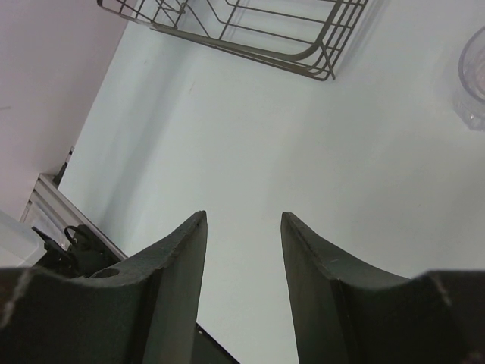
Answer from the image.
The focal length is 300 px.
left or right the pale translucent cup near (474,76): Right
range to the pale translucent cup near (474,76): 0.308 meters
